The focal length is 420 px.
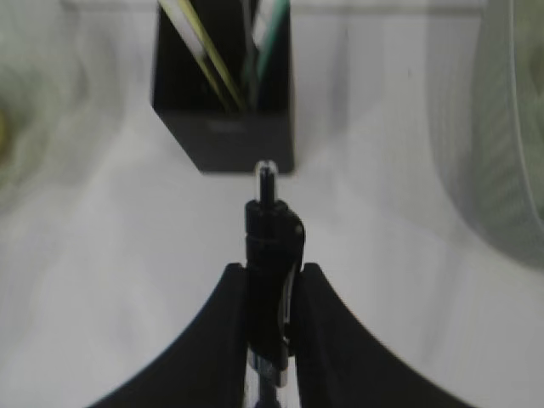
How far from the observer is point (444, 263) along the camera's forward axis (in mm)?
295

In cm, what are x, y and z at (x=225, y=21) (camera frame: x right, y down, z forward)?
(-2.8, -9.8, 24.8)

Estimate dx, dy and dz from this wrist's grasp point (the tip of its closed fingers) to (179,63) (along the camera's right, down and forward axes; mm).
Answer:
(-54, -98, 124)

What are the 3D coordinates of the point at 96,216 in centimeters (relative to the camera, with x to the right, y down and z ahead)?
(-13.9, 2.2, 33.0)

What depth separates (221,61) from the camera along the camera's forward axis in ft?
0.809

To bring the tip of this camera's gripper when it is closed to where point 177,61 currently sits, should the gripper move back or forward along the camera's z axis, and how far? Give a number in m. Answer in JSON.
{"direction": "forward", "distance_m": 0.122}

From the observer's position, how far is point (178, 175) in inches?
13.07

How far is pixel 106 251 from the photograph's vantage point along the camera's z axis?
0.321 metres

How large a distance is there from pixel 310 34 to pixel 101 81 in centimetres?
18.3

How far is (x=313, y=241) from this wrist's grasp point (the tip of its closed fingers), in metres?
0.190

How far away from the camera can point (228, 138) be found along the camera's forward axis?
0.799ft

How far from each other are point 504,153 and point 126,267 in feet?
0.880

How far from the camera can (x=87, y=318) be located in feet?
1.012

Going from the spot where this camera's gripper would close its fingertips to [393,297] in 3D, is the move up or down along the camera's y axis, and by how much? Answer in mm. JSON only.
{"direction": "down", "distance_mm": 51}

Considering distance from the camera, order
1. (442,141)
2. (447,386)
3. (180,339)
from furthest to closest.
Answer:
(442,141)
(447,386)
(180,339)

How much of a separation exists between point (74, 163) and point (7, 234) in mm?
74

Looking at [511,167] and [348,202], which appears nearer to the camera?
[511,167]

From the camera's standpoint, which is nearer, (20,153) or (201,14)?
(201,14)

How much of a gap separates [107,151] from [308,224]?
0.175 m

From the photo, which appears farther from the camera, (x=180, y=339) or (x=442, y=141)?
(x=442, y=141)

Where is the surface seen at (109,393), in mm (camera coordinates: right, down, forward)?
(-116, 145, 296)

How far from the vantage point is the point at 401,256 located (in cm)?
30.0

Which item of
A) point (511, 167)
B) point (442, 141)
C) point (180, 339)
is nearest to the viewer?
point (180, 339)

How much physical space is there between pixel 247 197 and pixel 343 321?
9.46 inches

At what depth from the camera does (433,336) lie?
11.15 inches

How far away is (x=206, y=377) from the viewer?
66 mm

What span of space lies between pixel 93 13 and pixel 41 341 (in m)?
0.277
